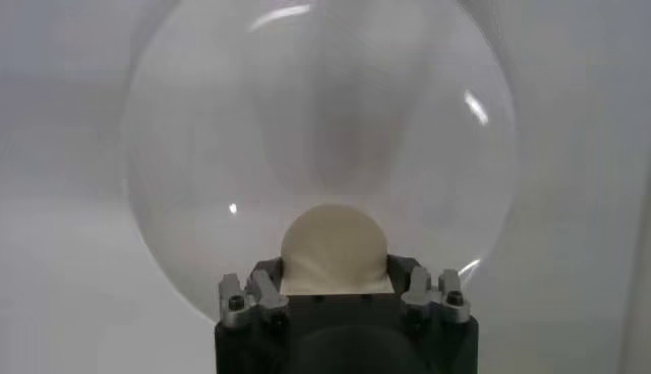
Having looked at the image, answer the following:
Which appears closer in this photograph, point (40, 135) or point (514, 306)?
point (40, 135)

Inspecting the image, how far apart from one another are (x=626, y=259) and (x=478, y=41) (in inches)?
11.09

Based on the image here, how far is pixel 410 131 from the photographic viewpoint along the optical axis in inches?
11.56

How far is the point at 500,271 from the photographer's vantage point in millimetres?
328

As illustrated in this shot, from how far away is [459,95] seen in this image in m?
0.29

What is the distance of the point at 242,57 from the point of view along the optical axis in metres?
0.26

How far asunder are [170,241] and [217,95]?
4.73 inches

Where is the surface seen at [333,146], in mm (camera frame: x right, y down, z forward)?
(5, -39, 287)

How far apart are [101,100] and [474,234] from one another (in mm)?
333

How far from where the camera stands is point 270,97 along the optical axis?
0.27 m

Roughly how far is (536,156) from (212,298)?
320 mm

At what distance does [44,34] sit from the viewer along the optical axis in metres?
0.25

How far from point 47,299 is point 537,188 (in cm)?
44.7

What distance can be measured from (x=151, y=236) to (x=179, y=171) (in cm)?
5.4

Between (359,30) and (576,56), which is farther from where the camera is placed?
(576,56)

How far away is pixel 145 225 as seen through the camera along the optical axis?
250 mm

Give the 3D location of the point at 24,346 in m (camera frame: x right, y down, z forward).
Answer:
(-0.250, 0.126, 0.275)

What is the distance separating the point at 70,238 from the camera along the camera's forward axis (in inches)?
10.62

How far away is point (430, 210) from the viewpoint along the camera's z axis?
30.4 centimetres

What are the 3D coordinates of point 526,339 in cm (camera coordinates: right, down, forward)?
(20.6, 15.2, 34.3)

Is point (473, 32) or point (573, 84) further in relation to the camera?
point (573, 84)
